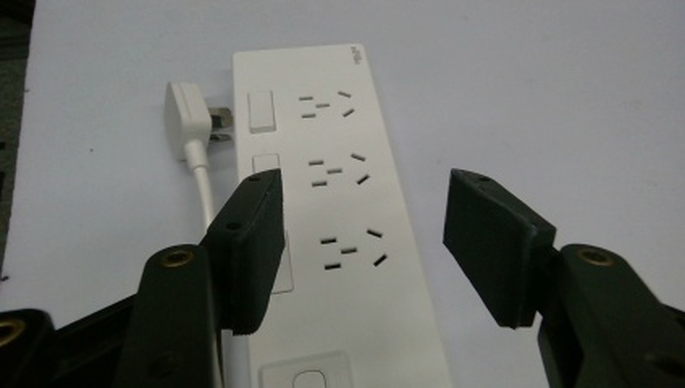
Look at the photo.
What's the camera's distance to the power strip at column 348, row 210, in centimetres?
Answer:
17.8 centimetres
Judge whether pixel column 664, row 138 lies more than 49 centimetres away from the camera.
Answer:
nope
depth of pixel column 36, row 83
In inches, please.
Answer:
8.9 inches
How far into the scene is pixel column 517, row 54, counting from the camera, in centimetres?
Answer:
26.3 centimetres
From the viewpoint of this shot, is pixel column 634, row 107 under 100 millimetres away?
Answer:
nope
